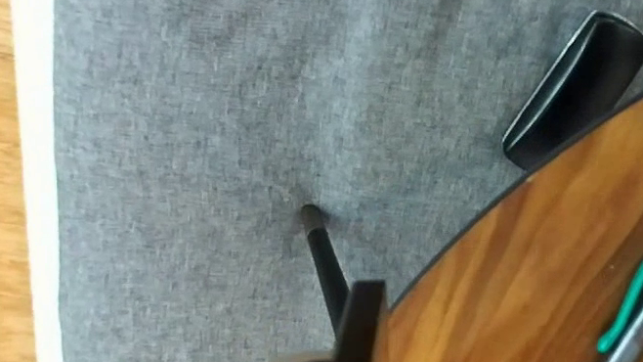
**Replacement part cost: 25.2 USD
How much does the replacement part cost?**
25.2 USD

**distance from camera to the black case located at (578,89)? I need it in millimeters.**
608

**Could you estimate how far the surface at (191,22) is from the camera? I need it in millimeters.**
647

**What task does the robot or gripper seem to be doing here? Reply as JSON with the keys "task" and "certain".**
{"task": "moving or positioning a dark, stick-like object over a grey cloth", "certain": false}

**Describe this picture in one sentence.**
A dark, slim stick-like object points over a grey cloth, with a glossy black item and a curved-edged wooden surface holding something green on the right.

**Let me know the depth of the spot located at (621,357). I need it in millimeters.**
201

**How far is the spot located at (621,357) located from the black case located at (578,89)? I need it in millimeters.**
449

